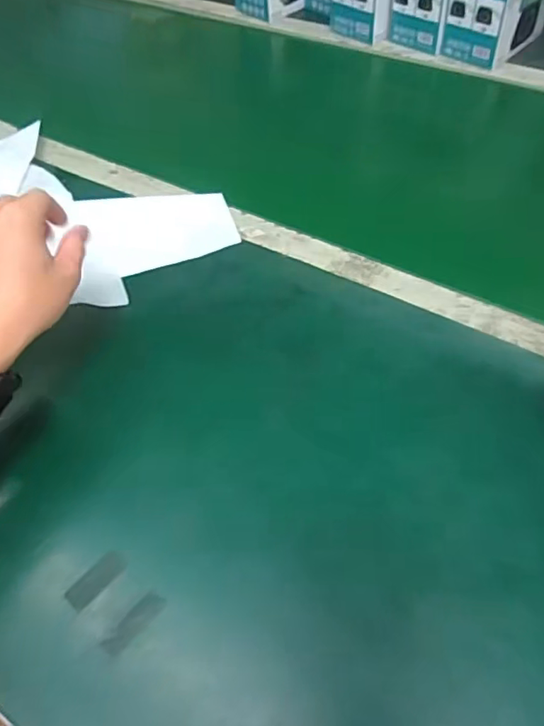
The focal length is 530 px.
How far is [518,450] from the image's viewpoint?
38.2cm

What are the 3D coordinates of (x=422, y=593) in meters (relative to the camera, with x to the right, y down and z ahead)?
(0.097, 0.148, 0.345)

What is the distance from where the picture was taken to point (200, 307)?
48.8cm

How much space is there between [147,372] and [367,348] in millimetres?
187

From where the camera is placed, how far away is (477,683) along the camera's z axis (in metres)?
0.31

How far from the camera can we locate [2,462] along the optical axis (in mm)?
411

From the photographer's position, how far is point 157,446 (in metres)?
0.43

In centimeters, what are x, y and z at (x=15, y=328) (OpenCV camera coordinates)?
(-16.3, -2.3, 34.8)

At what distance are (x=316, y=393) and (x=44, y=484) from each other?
0.21 m

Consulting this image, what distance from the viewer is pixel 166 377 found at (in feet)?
1.50

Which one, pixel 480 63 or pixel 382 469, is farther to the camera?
pixel 480 63

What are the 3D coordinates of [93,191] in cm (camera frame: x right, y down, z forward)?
(-20.2, -19.5, 60.7)

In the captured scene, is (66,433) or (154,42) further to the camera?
(154,42)

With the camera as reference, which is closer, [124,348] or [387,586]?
[387,586]

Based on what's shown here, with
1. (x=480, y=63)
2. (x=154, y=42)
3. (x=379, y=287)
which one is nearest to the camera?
(x=379, y=287)

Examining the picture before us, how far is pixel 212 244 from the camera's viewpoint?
1.752ft

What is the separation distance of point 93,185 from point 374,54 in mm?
483

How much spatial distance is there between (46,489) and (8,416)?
0.07 metres

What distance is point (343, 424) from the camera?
0.41m

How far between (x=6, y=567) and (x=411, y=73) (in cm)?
81.2

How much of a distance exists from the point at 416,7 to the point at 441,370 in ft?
1.94

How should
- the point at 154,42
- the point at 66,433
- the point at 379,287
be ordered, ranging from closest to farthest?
1. the point at 66,433
2. the point at 379,287
3. the point at 154,42

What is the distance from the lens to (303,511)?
0.39 m
